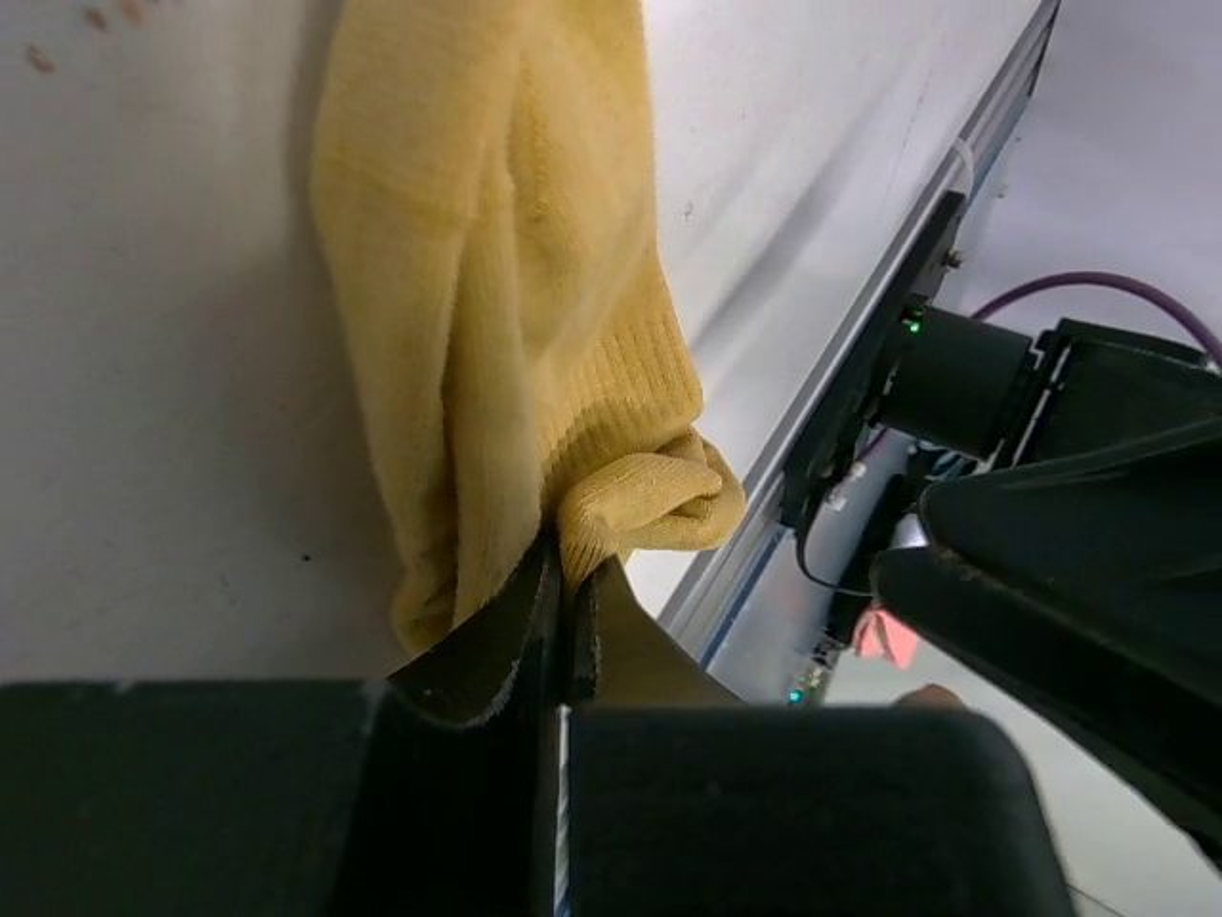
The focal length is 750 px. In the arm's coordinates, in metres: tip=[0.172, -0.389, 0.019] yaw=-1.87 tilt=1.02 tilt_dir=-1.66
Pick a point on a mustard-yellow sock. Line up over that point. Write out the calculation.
Mustard-yellow sock: at (527, 386)
Spot straight below the gripper: (539, 533)
Offset right in the image: about -0.023 m
Offset up in the image: about 0.057 m
Image right, in the arm's axes = (cos(yaw), sin(yaw)) = (cos(-1.87), sin(-1.87)) = (-0.295, -0.956)
Image up, in the arm's axes = (-sin(yaw), cos(yaw)) = (0.956, -0.295)
Move = offset right * image right + offset up * image up = -0.023 * (-0.295, -0.956) + 0.057 * (0.956, -0.295) = (0.061, 0.005) m
Target = tip + move = (0.172, -0.389) + (0.061, 0.005) = (0.233, -0.384) m
Distance to move = sqrt(0.061^2 + 0.005^2) = 0.061 m
Lined up before moving (within 0.02 m)? 0.061 >= 0.02, so no
